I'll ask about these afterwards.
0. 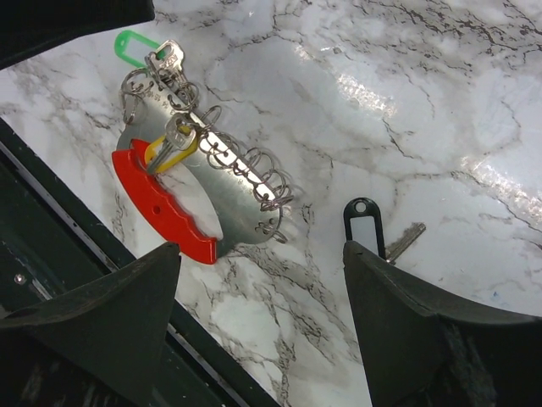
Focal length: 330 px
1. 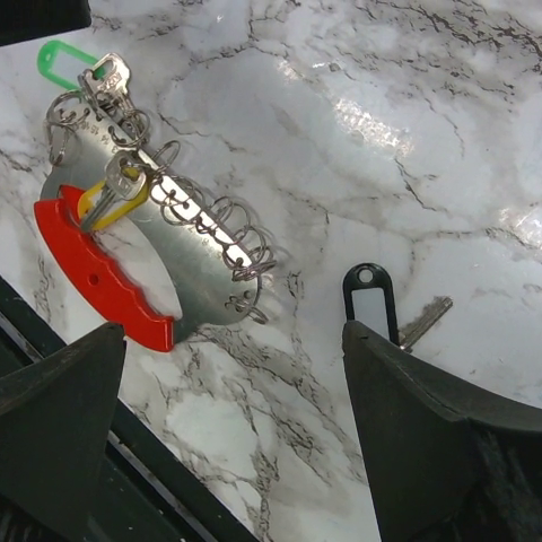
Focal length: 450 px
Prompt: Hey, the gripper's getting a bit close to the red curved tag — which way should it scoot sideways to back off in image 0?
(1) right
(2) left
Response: (1) right

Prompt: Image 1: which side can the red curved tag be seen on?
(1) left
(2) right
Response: (1) left

